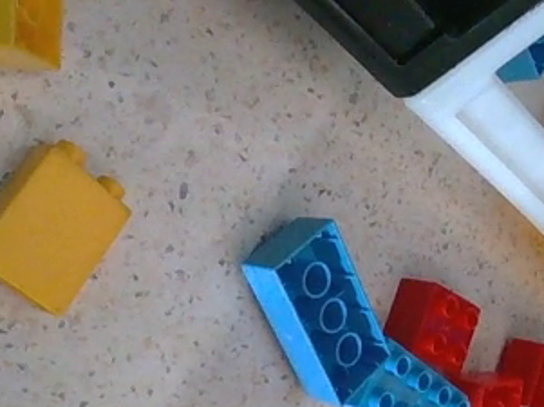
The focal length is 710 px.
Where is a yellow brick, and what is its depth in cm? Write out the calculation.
Location: (42, 236)
Edges: (9, 283), (86, 171)
Apparent size = √((86 − 9)² + (283 − 171)²) = 136 px
Real size ≈ 3.8 cm
Distance from the camera = focal length × real size ÷ apparent size = 710 × 3.8 ÷ 136 = 19.8 cm
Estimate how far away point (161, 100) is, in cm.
22.7
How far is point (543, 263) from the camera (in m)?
0.370
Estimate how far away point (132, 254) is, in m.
0.230
